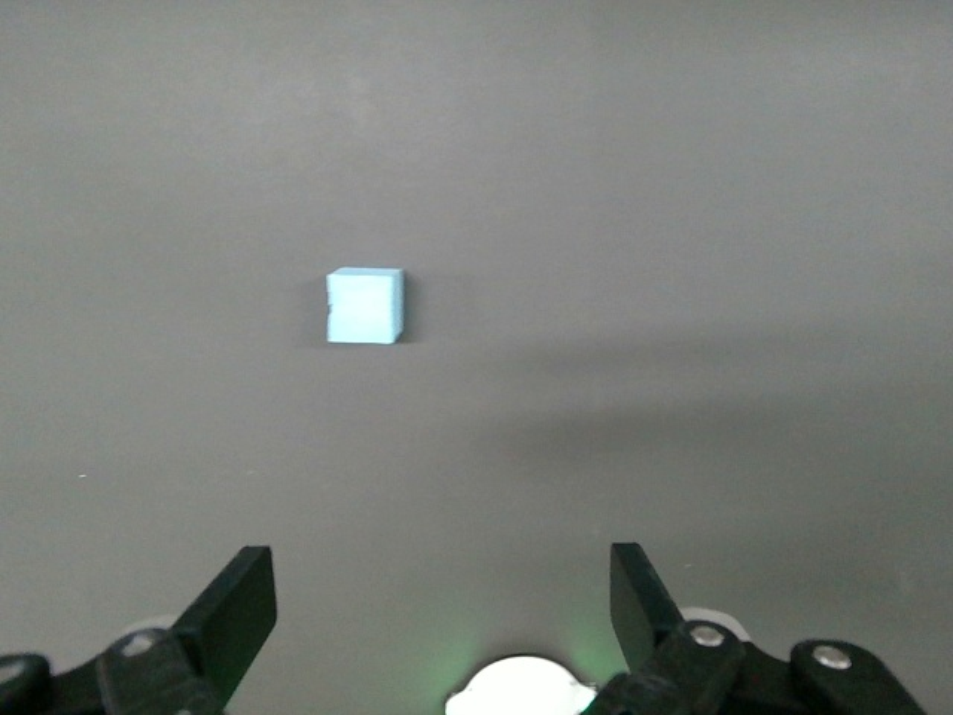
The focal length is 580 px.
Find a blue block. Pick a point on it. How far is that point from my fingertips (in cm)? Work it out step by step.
Where the fingertips would meet: at (444, 582), depth: about 16.4 cm
Blue block: at (365, 297), depth: about 51.5 cm
Forward = object depth - fingertip depth = 51.5 - 16.4 = 35.1 cm
Right of the fingertips: about -9.3 cm
Down from the fingertips: about -12.2 cm
Distance = sqrt(forward^2 + right^2 + down^2) = sqrt(35.1^2 + (-9.3)^2 + (-12.2)^2) = 38.3 cm
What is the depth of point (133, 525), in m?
0.649
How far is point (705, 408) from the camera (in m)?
0.611
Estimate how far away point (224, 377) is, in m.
0.601
